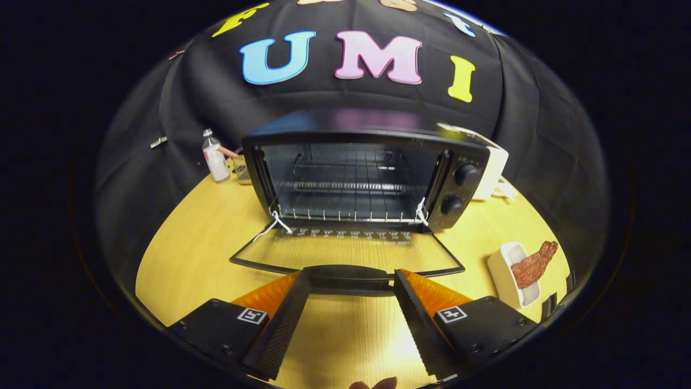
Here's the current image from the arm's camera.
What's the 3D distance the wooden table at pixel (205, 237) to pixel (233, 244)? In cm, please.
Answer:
9.5 centimetres
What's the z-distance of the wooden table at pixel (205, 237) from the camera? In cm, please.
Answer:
28.3 centimetres
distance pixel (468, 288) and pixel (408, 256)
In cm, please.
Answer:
12.3 centimetres
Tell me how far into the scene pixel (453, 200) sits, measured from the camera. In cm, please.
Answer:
23.7 centimetres
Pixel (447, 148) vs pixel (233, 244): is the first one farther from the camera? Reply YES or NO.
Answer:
NO
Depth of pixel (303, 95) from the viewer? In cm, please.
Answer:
55.7 centimetres
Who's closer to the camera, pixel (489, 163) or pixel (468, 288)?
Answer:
pixel (468, 288)
